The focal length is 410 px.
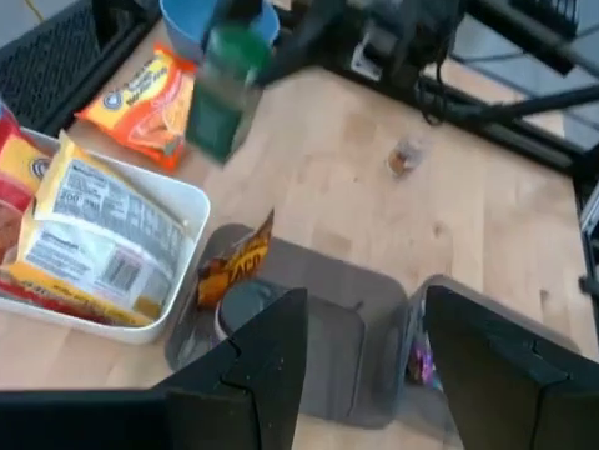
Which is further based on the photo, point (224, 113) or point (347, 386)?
point (347, 386)

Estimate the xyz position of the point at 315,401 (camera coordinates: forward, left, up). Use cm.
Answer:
(38.6, -1.5, -17.0)

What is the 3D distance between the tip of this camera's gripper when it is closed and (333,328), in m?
0.333

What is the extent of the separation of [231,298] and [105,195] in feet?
0.461

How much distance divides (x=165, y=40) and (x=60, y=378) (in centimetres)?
44.0

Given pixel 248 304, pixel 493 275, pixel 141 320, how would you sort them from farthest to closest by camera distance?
1. pixel 493 275
2. pixel 141 320
3. pixel 248 304

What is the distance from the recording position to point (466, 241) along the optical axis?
0.543 metres

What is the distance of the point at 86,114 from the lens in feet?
1.514

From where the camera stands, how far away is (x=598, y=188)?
62.5cm

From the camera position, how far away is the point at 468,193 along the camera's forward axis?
1.937ft

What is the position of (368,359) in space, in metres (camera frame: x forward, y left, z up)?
(0.421, -0.073, -0.142)

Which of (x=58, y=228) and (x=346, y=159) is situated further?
(x=346, y=159)

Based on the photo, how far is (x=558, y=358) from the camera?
0.063 meters

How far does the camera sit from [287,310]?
8.9 cm

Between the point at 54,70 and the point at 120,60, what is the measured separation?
417 mm

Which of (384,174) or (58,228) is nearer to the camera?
(58,228)

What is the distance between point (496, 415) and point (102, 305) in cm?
32.0

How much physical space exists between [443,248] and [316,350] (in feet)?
0.754

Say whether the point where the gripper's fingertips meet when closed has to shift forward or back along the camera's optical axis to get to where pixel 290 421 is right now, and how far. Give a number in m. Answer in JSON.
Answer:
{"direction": "back", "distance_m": 0.027}

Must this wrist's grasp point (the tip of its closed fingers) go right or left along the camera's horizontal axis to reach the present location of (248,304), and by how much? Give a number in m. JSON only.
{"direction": "left", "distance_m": 0.054}

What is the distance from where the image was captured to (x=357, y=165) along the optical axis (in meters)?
0.557

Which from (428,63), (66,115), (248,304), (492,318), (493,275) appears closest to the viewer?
(492,318)

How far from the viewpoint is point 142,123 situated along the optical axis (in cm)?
46.4

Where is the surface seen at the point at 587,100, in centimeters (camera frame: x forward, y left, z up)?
(56.2, -42.1, 18.2)

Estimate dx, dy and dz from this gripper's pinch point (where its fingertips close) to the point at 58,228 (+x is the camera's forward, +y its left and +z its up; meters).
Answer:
(0.195, 0.192, 0.018)

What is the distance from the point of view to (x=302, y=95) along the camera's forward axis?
0.594 meters

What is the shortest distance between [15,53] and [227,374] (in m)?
1.006
